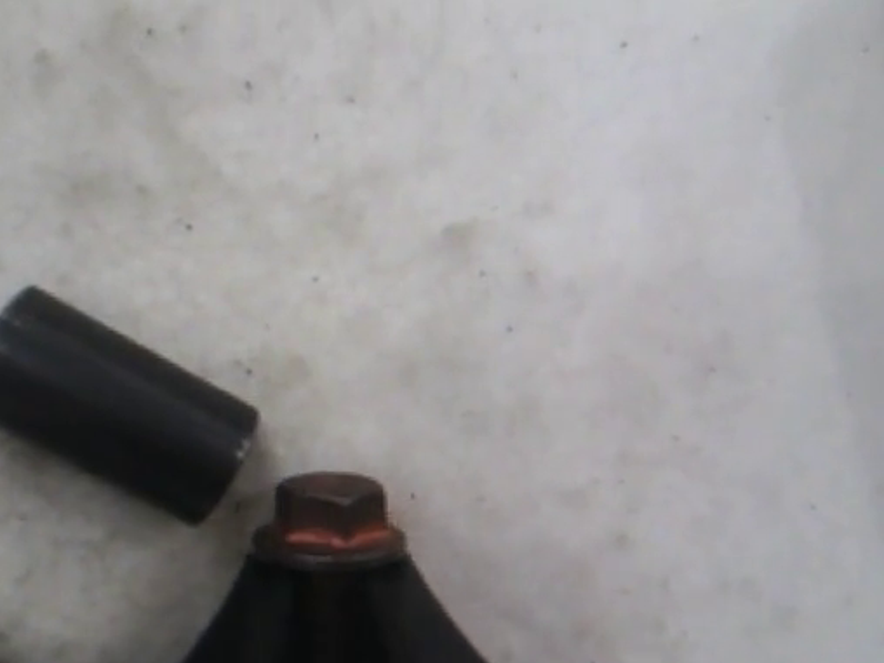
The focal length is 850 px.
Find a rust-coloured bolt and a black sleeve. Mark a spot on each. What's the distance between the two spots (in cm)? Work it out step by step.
Rust-coloured bolt: pixel (328, 515), depth ≈ 10.5 cm
Black sleeve: pixel (105, 427), depth ≈ 10.1 cm
Gap in the image plane ≈ 2.8 cm
Depth gap = 10.5 - 10.1 = 0.4 cm
Total distance = sqrt(gap in the image plane^2 + depth gap^2) = sqrt(2.8^2 + 0.4^2) = 2.8 cm
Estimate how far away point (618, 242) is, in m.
0.131
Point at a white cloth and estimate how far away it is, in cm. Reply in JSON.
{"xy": [606, 228], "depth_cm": 13.1}
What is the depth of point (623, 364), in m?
0.132
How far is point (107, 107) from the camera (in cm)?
11.5
